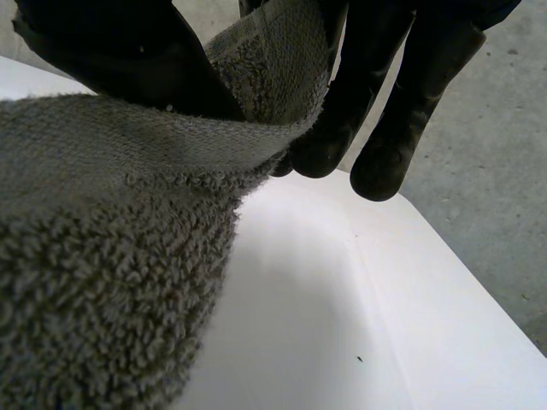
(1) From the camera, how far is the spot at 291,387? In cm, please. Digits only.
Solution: 13.4
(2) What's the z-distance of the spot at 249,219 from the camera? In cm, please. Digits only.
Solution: 27.0
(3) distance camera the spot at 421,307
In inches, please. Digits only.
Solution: 9.0
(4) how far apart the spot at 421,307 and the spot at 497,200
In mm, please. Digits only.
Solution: 434
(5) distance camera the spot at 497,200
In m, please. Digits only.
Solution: 0.556
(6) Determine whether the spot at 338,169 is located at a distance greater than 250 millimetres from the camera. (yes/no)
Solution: yes
